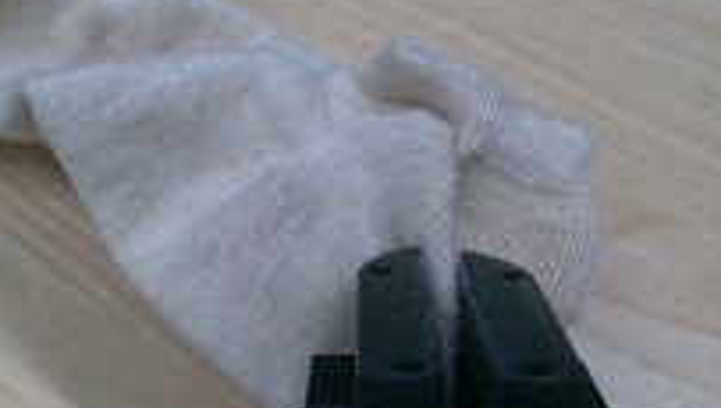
how far between the point at (669, 182) and the point at (609, 218)
[m] Tell me briefly.
Close to 0.018m.
Looking at this photo, what's the depth of the point at (708, 232)? [m] Tell me briefly.
The point at (708, 232) sits about 0.160m away.
Is the point at (179, 186) nearer to the camera than the point at (609, 218), or the other way round? Tell me briefly.
The point at (179, 186) is the nearer one.
